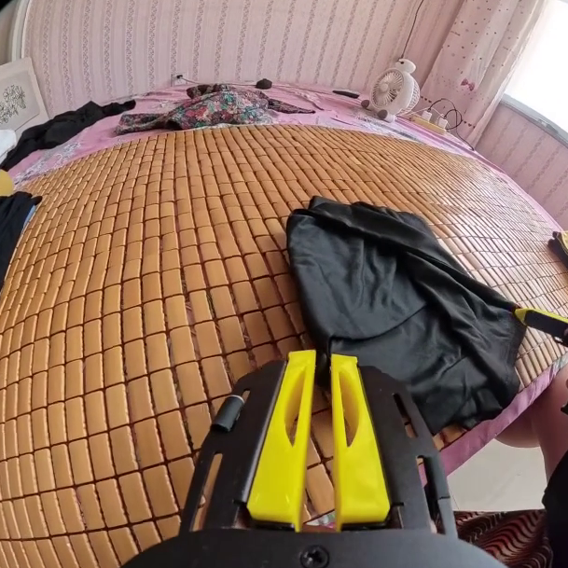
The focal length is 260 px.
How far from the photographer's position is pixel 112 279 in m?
0.28

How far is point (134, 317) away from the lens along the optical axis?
0.25 meters

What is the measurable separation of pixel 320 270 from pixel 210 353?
147mm

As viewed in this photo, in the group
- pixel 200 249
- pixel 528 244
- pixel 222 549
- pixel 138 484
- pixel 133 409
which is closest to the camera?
pixel 222 549

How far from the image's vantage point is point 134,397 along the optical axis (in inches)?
7.62

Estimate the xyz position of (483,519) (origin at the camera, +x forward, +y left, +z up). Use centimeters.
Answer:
(23.4, -34.2, -39.0)

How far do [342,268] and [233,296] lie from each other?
13.0cm

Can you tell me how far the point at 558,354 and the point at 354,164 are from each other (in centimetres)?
55.8

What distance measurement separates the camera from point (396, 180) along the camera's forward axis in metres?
0.55

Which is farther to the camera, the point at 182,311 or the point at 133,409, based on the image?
the point at 182,311

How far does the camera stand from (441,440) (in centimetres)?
18.3

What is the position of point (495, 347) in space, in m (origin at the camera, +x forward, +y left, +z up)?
(0.249, -0.262, -0.065)

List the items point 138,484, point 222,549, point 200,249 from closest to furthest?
point 222,549 < point 138,484 < point 200,249

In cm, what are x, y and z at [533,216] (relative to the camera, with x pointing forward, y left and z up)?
(66.5, -85.3, 31.0)

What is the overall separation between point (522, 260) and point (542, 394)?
0.971ft

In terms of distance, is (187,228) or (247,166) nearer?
(187,228)

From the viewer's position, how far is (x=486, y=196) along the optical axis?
0.63 m

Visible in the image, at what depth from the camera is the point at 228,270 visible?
0.973 ft

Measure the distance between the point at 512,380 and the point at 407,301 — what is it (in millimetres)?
154

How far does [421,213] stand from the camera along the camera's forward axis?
463mm

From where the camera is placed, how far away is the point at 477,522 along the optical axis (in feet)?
0.78

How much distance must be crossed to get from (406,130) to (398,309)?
1.05 metres

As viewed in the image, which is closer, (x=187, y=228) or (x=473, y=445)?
(x=473, y=445)
